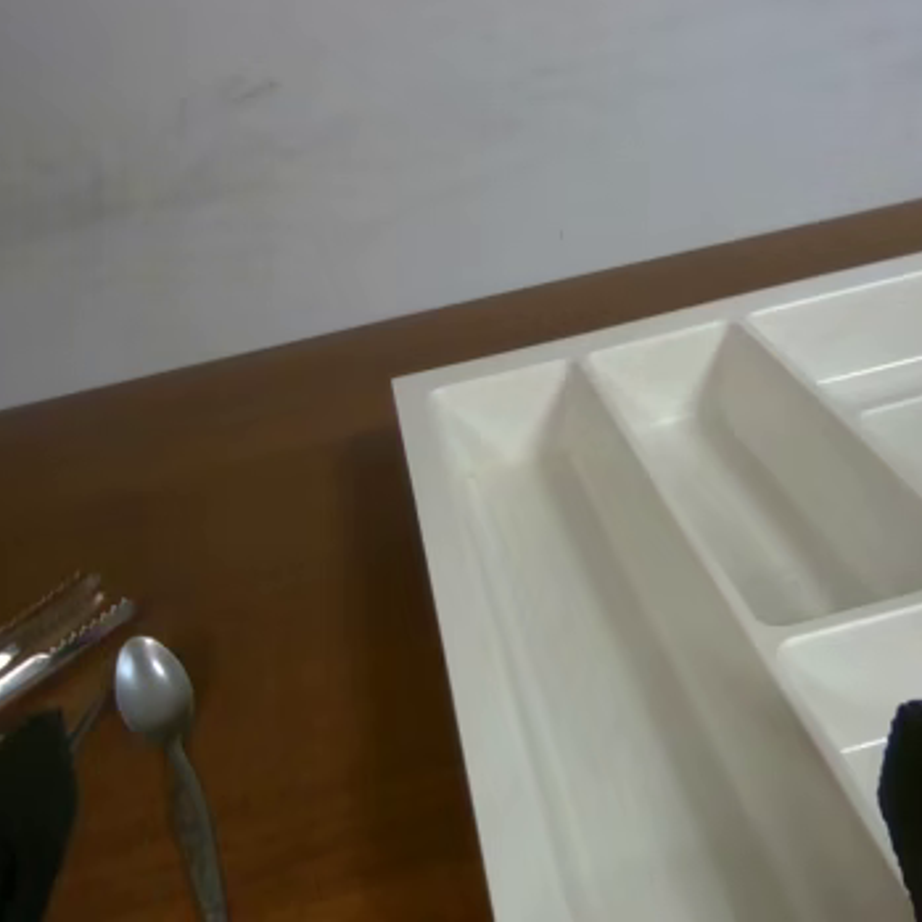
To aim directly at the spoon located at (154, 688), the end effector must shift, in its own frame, down.
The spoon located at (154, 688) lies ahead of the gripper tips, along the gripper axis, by 17.8 centimeters.
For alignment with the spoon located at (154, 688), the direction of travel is left.
